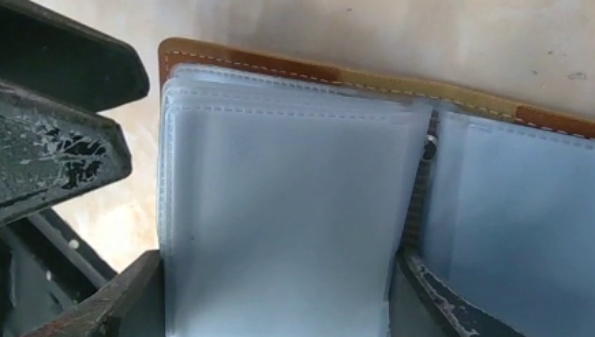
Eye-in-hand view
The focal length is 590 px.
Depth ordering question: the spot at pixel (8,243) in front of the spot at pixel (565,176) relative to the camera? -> No.
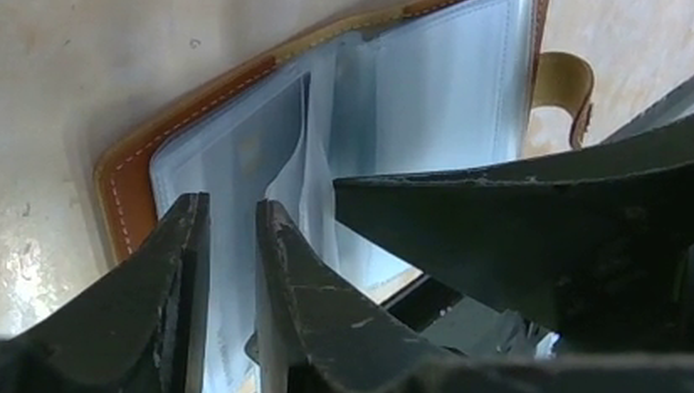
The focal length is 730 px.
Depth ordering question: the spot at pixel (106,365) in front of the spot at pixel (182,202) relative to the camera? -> Yes.
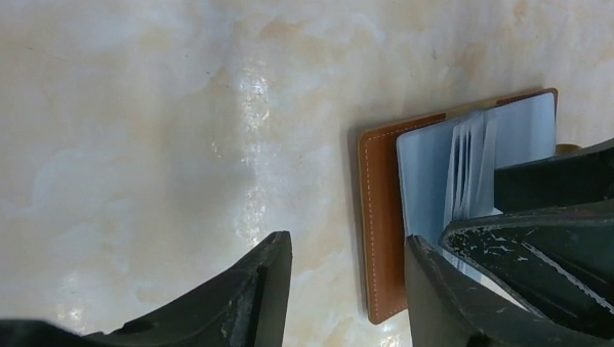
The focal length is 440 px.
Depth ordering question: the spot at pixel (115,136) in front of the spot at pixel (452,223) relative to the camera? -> Yes.
